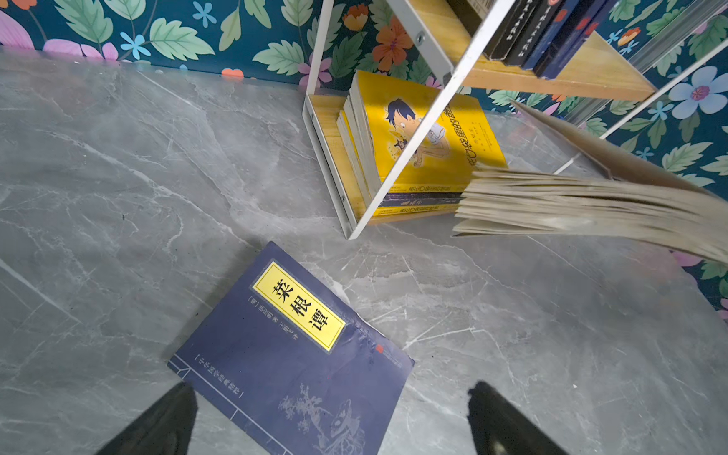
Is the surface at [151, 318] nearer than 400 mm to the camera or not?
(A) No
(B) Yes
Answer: (B) Yes
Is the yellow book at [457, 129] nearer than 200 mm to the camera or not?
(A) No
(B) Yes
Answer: (A) No
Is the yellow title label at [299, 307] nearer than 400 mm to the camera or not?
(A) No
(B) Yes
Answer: (B) Yes
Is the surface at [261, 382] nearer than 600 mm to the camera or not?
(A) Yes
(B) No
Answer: (A) Yes
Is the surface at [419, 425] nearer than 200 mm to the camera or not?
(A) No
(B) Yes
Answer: (A) No
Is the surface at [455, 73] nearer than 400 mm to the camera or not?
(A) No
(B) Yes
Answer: (B) Yes
